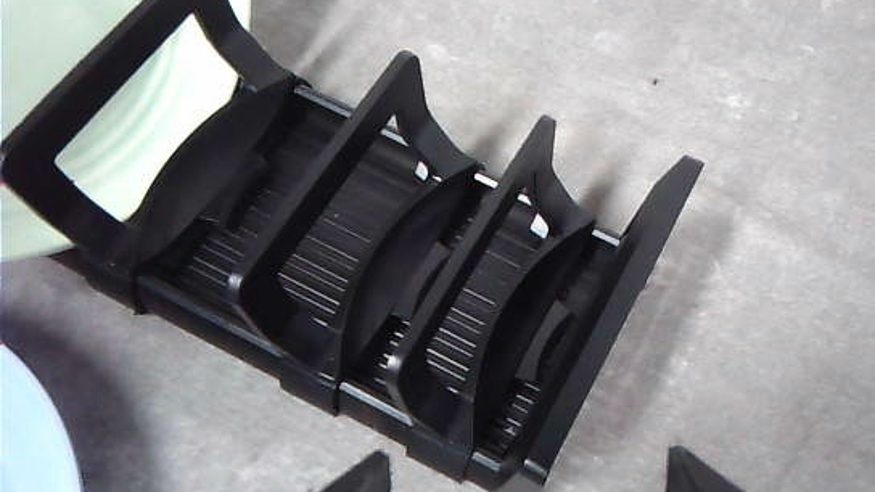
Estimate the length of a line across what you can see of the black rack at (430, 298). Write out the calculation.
Physical span ≈ 19.2 cm
Edges: (72, 69), (613, 340)
Span in the image = √((613 - 72)² + (340 - 69)²) = 605 px
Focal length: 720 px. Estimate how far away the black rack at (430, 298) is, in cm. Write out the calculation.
Depth = focal length · physical span / span in the image = 720 · 19.2 / 605 = 22.8 cm
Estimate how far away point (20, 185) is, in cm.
23.0
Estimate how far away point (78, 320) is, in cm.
28.5
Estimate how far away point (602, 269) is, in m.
0.29
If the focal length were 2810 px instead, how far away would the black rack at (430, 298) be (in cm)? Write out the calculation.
Depth = focal length · physical span / span in the image = 2810 · 19.2 / 605 = 89.2 cm
